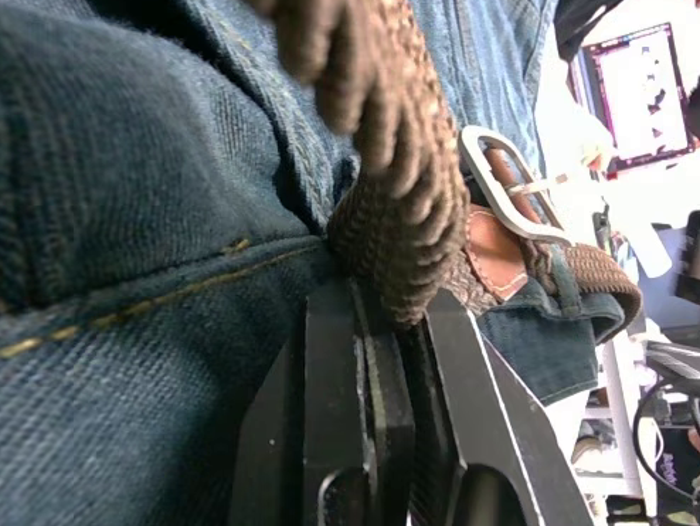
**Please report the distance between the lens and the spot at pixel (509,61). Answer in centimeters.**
31.2 centimetres

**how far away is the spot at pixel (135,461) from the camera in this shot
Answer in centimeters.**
6.8 centimetres

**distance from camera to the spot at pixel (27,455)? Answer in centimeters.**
5.9 centimetres

